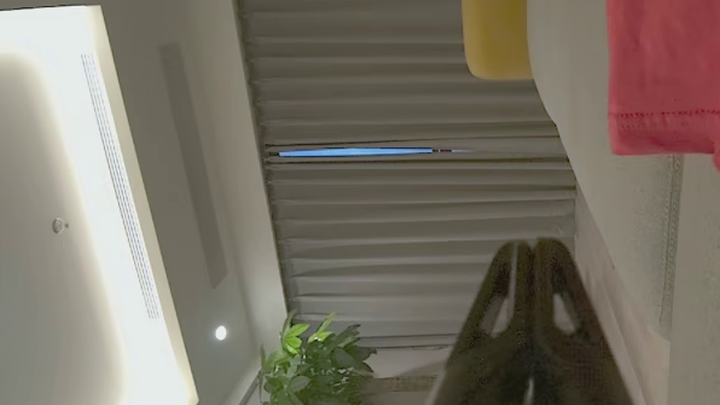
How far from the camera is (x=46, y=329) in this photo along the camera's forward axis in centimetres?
289.6

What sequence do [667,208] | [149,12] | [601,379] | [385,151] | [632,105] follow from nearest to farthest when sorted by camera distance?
[601,379]
[632,105]
[667,208]
[149,12]
[385,151]

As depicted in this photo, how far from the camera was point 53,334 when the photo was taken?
2945 millimetres

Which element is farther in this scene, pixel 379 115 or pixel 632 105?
pixel 379 115

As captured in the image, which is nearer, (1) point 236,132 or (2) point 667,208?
(2) point 667,208

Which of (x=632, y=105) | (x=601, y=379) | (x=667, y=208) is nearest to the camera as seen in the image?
(x=601, y=379)

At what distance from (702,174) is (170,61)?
3.680m

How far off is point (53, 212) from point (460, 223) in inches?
86.62

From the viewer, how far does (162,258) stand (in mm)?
3605

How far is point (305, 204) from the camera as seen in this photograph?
420.7cm

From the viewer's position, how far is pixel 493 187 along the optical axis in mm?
3870

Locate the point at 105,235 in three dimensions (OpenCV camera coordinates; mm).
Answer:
(-1181, 159, 3282)

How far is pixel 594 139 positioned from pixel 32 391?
274.5 centimetres

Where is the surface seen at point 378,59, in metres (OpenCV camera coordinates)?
(0.123, -0.875, 3.763)

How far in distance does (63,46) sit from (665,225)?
306.0 centimetres

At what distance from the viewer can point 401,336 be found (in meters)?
4.378

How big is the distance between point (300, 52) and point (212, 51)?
1.658ft

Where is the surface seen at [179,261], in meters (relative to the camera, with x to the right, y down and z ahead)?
(-0.987, 0.339, 3.783)

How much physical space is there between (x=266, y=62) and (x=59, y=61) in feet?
3.875

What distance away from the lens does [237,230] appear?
4.297m

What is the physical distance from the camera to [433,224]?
4.050 meters

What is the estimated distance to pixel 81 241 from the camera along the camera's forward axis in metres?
3.144

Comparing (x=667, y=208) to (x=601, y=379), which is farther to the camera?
(x=667, y=208)
